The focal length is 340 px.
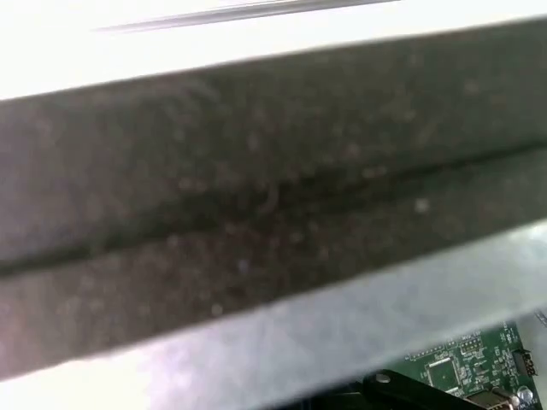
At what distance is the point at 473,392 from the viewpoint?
174mm

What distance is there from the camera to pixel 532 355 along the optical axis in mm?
181

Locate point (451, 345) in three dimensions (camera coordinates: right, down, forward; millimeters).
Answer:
(94, 71, 175)

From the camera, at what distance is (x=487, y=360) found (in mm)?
178

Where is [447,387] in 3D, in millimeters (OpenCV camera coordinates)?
(90, 91, 172)

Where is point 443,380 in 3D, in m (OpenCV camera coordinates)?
(0.088, 0.088, 0.172)

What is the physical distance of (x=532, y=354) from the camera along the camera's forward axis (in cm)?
18.2

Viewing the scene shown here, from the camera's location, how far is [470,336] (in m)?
0.178

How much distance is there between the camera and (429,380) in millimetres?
170

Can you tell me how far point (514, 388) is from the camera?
0.178 m

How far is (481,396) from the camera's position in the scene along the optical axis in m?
0.171

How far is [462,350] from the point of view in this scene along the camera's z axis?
17.6 cm
